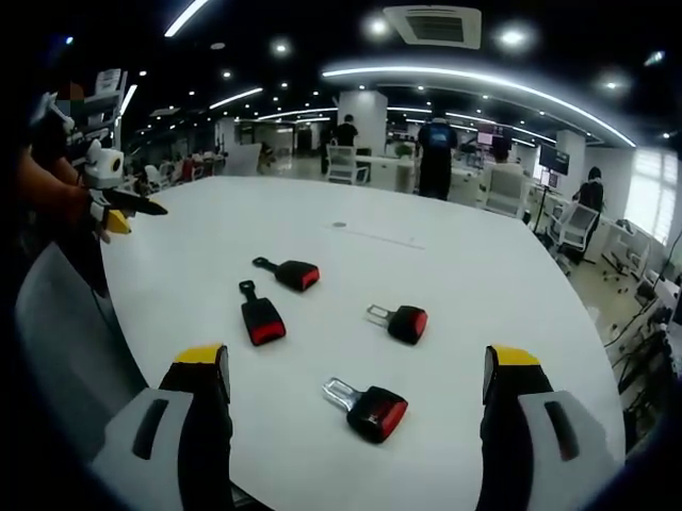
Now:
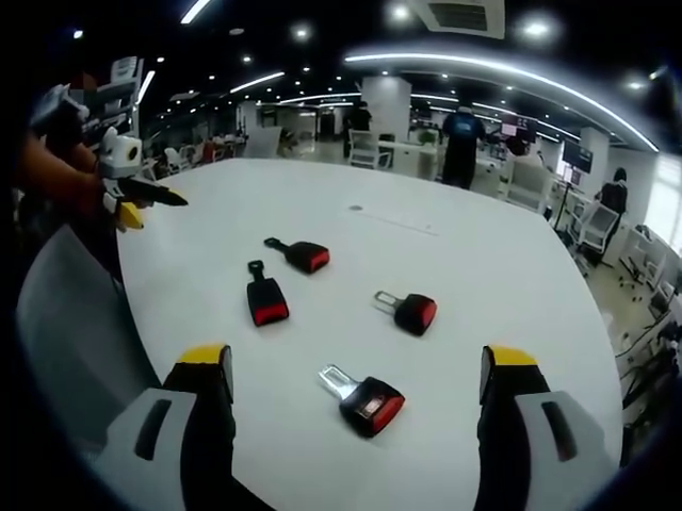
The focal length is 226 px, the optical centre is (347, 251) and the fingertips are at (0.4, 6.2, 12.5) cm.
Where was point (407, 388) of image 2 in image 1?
[407, 394]
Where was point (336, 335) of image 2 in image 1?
[333, 350]
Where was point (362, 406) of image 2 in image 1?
[370, 413]
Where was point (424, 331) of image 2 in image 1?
[418, 340]
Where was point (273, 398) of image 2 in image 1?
[279, 413]
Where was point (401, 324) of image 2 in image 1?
[394, 334]
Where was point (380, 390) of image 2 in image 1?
[385, 397]
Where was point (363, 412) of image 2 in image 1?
[371, 418]
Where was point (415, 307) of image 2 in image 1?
[407, 318]
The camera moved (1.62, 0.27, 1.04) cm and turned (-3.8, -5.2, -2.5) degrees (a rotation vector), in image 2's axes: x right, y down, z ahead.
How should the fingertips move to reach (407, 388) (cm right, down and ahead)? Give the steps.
Match in image 1: (407, 394)
Lens distortion: large, but it has little effect on this depth
Corrected for the turn = (407, 394) rotated by (3.8, 5.2, 2.5) degrees = (421, 380)
Disparity in x = 421 - 407 = 14 px
Pixels from centre = 421 - 347 = 74 px
Depth = (focal length · move right - pixels from centre · move ahead) / disparity = (226 · 1.62 - 74 · 1.04) / 14 = (366.12 - 76.96) / 14 = 289.16 / 14 = 20.7 cm
Right of the camera ≈ 6.5 cm
Down from the camera ≈ 14.9 cm
Offset = (right, down, depth) - fingertips = (6.5, 14.9, 20.7) - (0.4, 6.2, 12.5) = (6.1, 8.7, 8.2) cm
If I closed now, would that point be between the fingertips? no
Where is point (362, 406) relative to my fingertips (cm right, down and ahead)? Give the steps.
Match in image 1: (370, 413)
Lens distortion: large, but it has little effect on this depth
Corrected for the turn = (370, 413) rotated by (3.8, 5.2, 2.5) degrees = (383, 394)
Disparity in x = 383 - 362 = 21 px
Pixels from centre = 383 - 347 = 36 px
Depth = (focal length · move right - pixels from centre · move ahead) / disparity = (226 · 1.62 - 36 · 1.04) / 21 = (366.12 - 37.44) / 21 = 328.68 / 21 = 15.7 cm
Right of the camera ≈ 1.3 cm
Down from the camera ≈ 13.0 cm
Offset = (right, down, depth) - fingertips = (1.3, 13.0, 15.7) - (0.4, 6.2, 12.5) = (0.9, 6.8, 3.2) cm
If I closed now, would that point be between the fingertips? no
